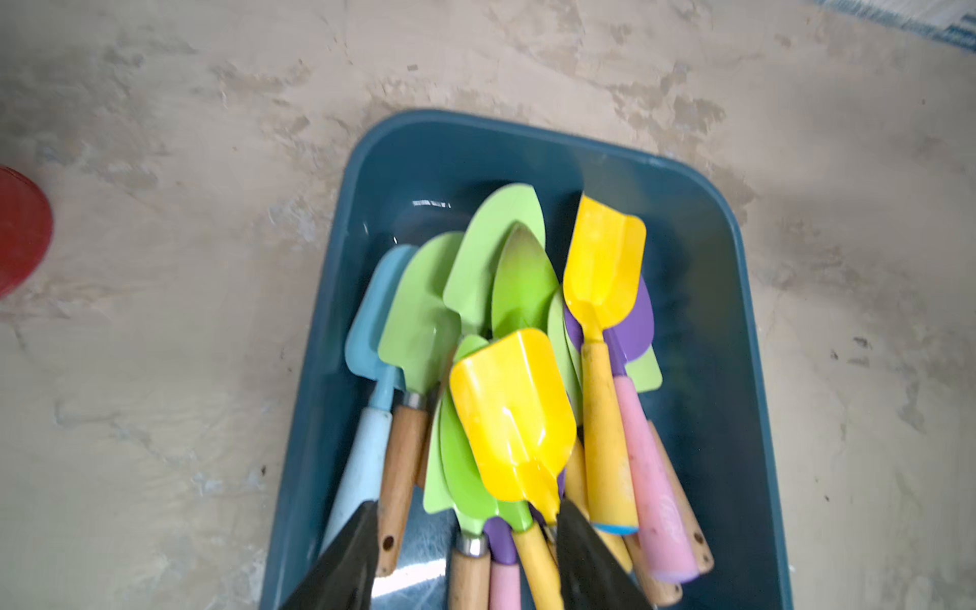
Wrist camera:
Query: Roughly how long would you say the yellow blade at pixel (601, 278) is? A rough figure will do.
Result: Around 9 centimeters, longest side.
Query: I'd like the distance from the camera to the wooden handle at pixel (401, 462). A rough figure will do.
Result: The depth is 19 centimeters.
Query: From where this photo was taken, how far away is the yellow blade at pixel (601, 278)? A rough figure will do.
Result: That's 24 centimeters.
